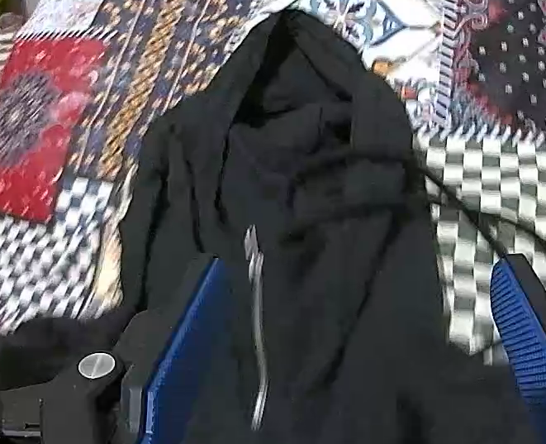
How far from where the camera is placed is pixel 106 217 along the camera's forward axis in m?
0.41

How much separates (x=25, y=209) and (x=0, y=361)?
18.3 cm

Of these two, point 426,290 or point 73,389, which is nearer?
point 73,389

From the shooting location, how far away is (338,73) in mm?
369

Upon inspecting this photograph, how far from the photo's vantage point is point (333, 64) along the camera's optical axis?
37.7cm

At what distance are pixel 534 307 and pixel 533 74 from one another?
1.225ft

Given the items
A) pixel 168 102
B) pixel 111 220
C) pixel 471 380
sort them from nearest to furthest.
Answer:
1. pixel 471 380
2. pixel 111 220
3. pixel 168 102

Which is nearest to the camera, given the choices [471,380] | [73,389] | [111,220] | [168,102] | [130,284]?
[73,389]

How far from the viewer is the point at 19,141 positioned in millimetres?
485

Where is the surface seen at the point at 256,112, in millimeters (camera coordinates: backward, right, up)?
(-381, -13, 82)

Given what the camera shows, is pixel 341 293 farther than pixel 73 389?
Yes

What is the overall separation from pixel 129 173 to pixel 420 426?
30.3cm

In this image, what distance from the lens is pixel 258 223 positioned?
298mm

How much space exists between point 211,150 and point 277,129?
0.05 metres

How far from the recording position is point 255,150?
1.122ft

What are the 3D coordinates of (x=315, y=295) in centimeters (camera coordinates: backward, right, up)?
(-28.7, 2.3, -4.2)

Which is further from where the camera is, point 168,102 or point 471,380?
point 168,102

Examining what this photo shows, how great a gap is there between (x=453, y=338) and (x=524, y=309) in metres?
0.21

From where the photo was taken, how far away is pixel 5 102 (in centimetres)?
51.1

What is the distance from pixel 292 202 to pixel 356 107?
3.44 inches

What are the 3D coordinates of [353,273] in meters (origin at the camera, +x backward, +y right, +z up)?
(-0.292, 0.045, -0.030)

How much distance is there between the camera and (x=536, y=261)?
1.041 feet

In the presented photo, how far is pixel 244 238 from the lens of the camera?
0.998ft
